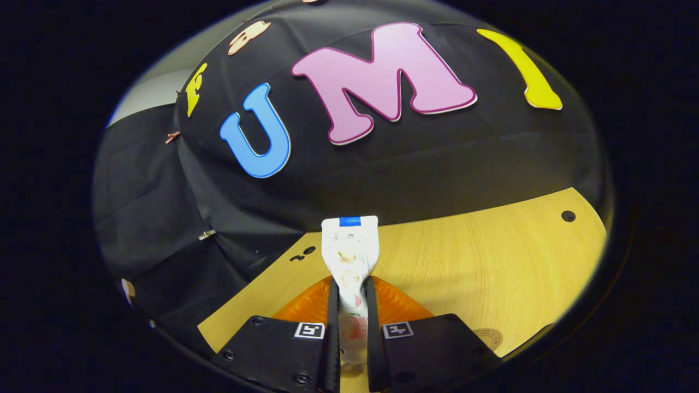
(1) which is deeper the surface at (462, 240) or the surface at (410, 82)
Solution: the surface at (462, 240)
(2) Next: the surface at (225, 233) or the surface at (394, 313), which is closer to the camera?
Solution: the surface at (394, 313)
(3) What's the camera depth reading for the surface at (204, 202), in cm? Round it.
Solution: 67 centimeters
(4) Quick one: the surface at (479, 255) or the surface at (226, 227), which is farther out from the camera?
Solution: the surface at (226, 227)
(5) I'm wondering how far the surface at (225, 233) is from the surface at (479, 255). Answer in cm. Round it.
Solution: 102 centimeters
